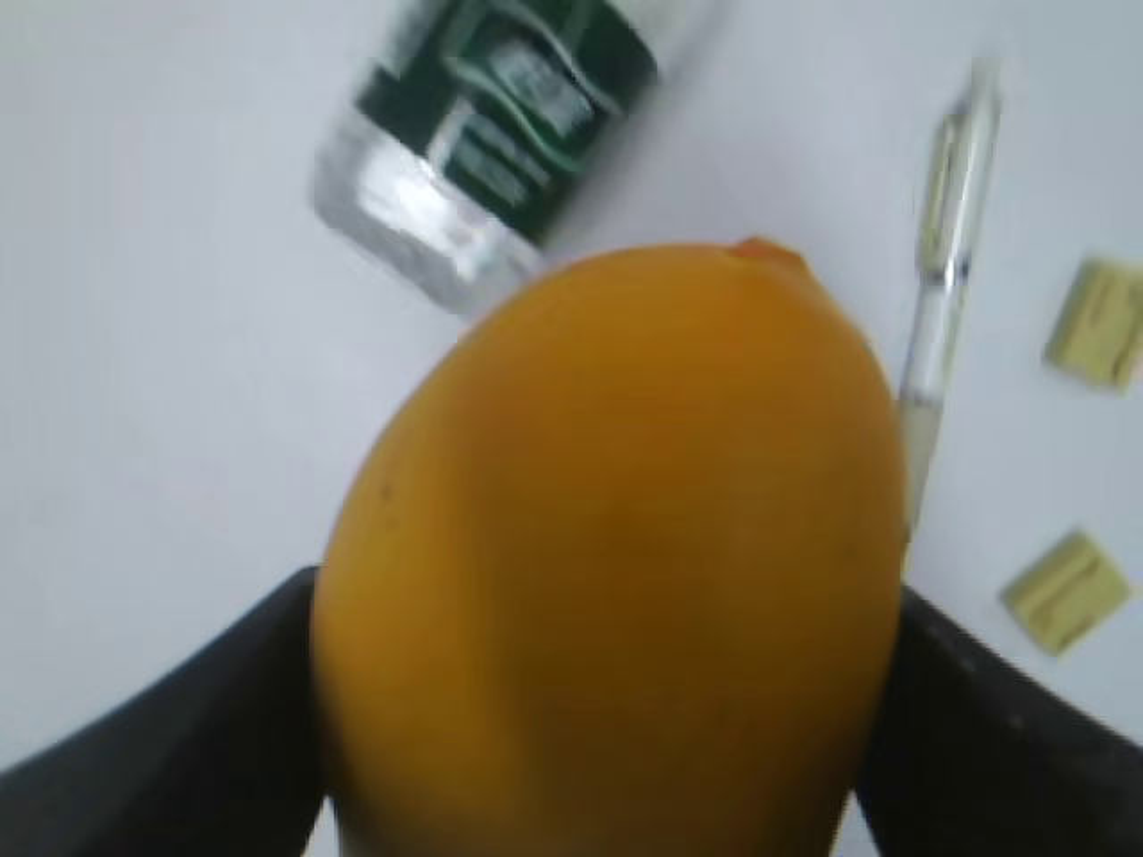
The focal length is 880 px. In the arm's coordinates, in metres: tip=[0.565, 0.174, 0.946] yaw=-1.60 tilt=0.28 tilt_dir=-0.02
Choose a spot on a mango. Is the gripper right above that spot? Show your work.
Mango: pixel (617, 556)
Where the gripper would land: (591, 655)
Gap right in the picture ≈ 0.001 m
Gap up in the picture ≈ 0.024 m
Picture right, in the arm's axes = (cos(yaw), sin(yaw)) = (cos(-1.60), sin(-1.60)) = (-0.029, -1.000)
Picture up, in the arm's axes = (-sin(yaw), cos(yaw)) = (1.000, -0.029)
Move = gap right · picture right + gap up · picture up = 0.001 · (-0.029, -1.000) + 0.024 · (1.000, -0.029) = (0.024, -0.002) m
New position = tip + move = (0.565, 0.174) + (0.024, -0.002) = (0.589, 0.172) m
Length of the move = √(0.024² + (-0.002)²) = 0.024 m
Lined up (within 0.02 m)? 0.024 ≥ 0.02, so no
